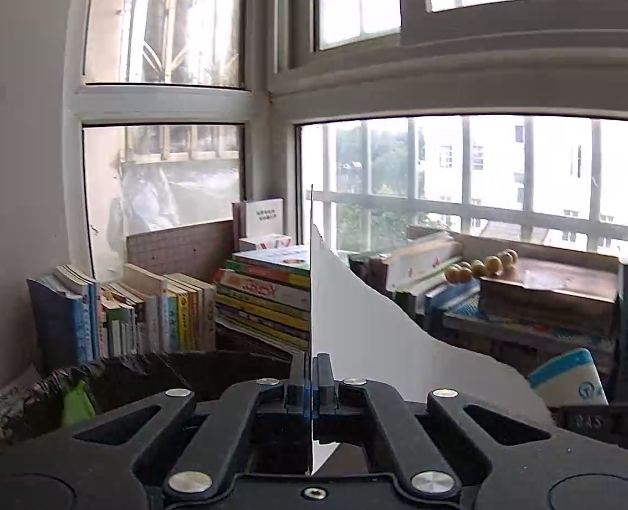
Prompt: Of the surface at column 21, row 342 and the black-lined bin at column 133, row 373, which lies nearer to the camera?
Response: The black-lined bin at column 133, row 373, by the look of it.

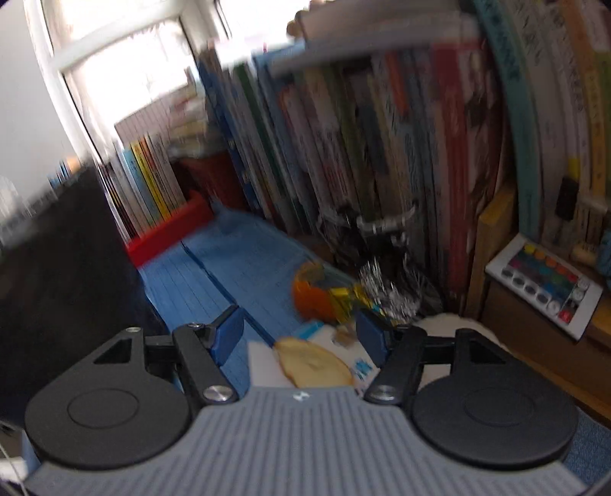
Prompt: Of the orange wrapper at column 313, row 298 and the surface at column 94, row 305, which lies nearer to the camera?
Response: The surface at column 94, row 305, by the look of it.

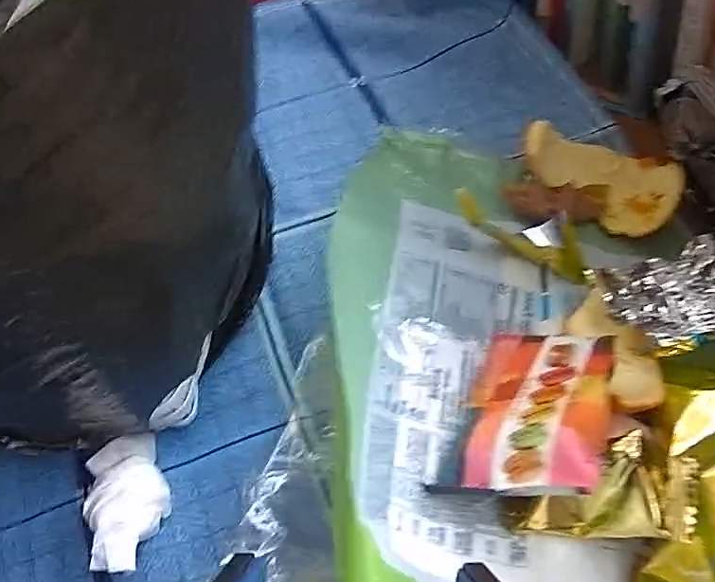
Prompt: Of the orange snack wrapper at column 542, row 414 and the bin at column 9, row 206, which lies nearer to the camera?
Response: The bin, by the look of it.

